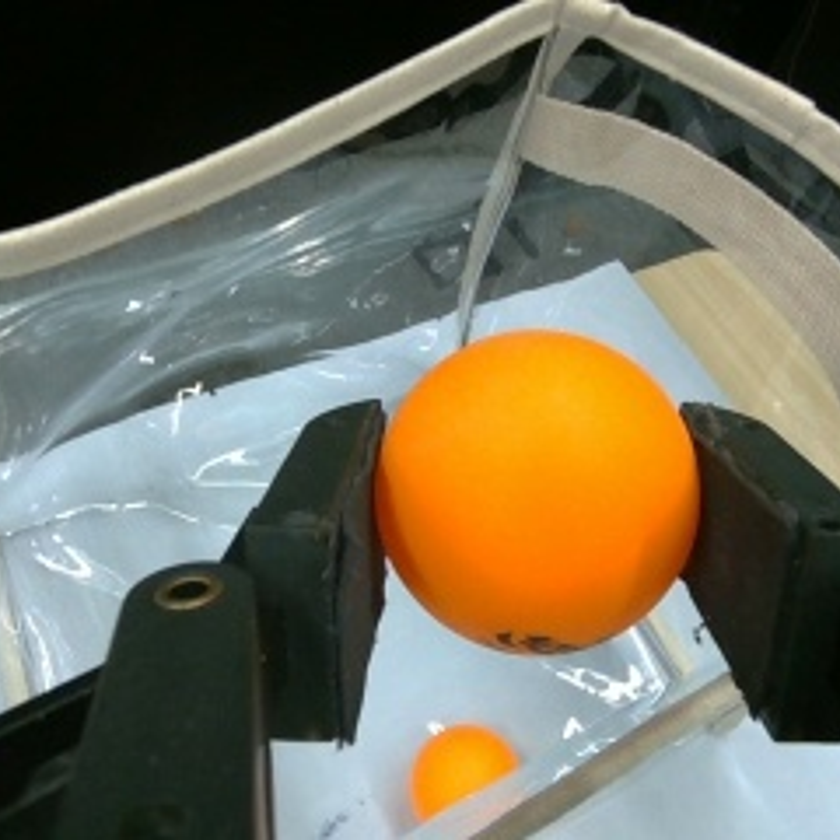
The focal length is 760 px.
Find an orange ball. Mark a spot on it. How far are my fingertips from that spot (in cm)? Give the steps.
Where the fingertips would meet: at (528, 463), depth ≈ 11.2 cm
Orange ball: at (467, 757), depth ≈ 26.5 cm
Ahead = object depth - fingertip depth = 26.5 - 11.2 = 15.3 cm
Right of the fingertips ≈ -0.9 cm
Down from the fingertips ≈ 11.2 cm
Straight-line distance = √(ahead² + right² + down²) = √(15.3² + (-0.9)² + 11.2²) = 19.0 cm
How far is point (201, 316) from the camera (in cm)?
26.6
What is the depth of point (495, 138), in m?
0.255
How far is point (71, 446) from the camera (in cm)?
34.3
